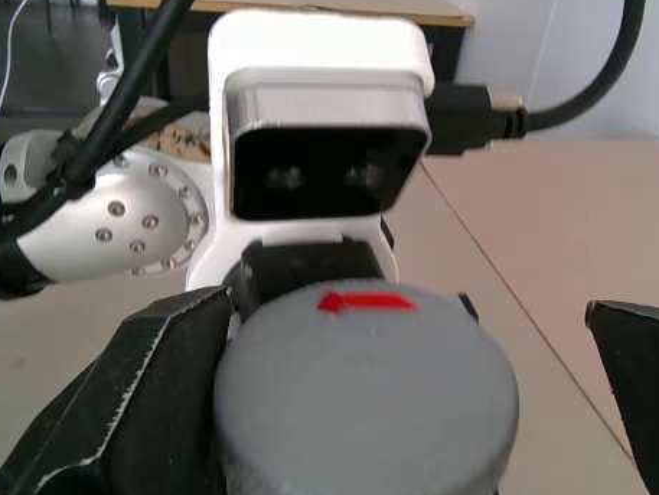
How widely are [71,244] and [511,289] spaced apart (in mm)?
354

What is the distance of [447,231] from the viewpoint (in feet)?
1.740

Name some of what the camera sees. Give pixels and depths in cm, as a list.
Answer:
- lid (364, 396): 8.2 cm

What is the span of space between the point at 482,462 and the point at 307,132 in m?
0.067

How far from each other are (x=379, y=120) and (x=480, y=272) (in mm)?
390

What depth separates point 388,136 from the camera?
0.381ft

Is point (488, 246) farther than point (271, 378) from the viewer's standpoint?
Yes

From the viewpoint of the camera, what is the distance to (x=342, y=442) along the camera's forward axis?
0.075 metres

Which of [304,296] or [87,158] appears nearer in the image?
[304,296]

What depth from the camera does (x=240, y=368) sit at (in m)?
0.088

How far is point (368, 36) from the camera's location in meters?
0.117

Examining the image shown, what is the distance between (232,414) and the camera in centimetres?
8.1

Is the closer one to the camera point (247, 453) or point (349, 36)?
point (247, 453)

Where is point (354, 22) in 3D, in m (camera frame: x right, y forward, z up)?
(0.005, 0.118, 0.046)

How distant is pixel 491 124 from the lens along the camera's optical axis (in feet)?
0.465

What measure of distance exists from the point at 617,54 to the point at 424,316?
9.7cm

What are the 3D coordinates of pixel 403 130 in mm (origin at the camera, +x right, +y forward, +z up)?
(15, 115, 24)

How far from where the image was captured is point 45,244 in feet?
0.672
